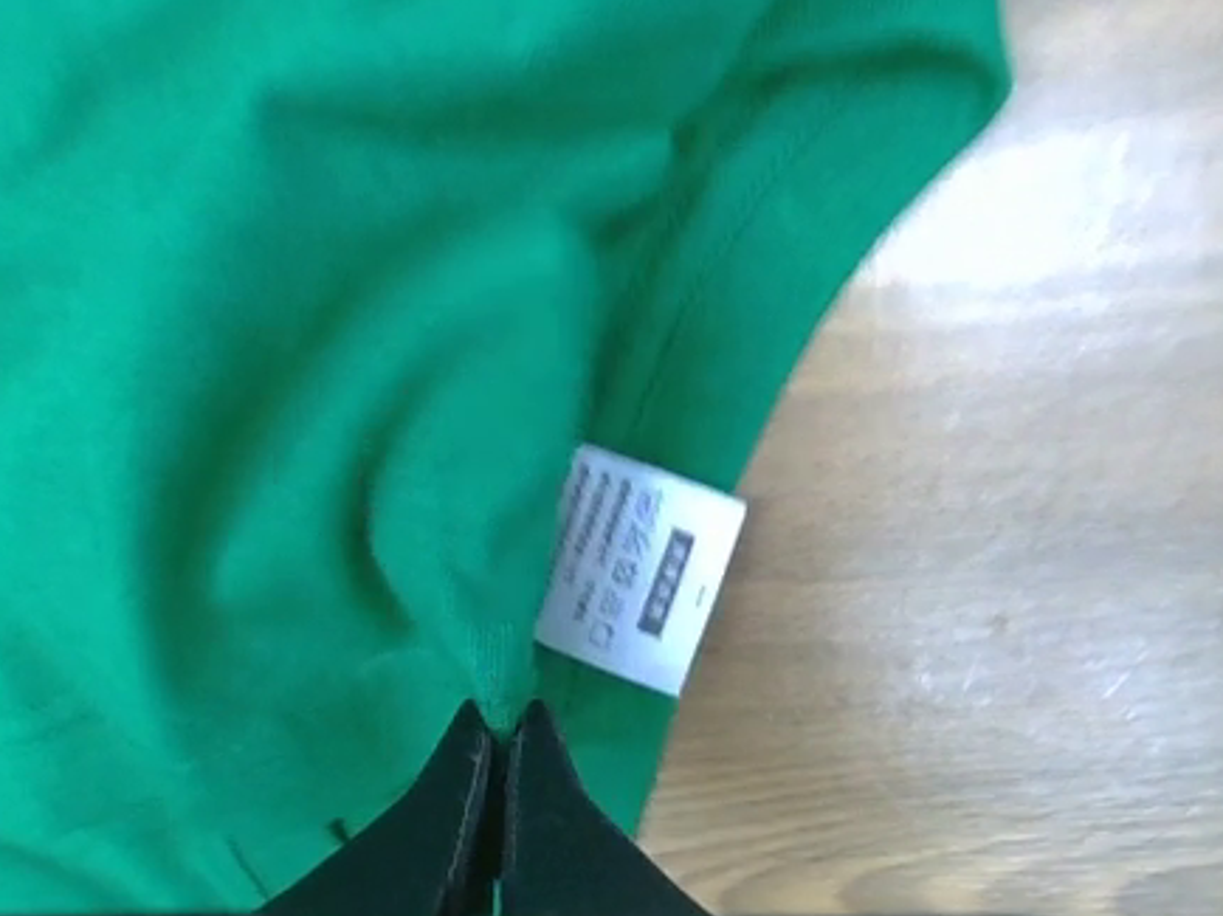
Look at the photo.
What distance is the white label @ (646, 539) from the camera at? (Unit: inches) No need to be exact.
6 in
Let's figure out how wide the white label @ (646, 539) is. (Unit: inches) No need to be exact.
1 in
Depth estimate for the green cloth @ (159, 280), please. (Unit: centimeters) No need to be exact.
15 cm
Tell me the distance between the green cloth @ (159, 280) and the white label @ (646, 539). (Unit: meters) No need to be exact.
0.08 m
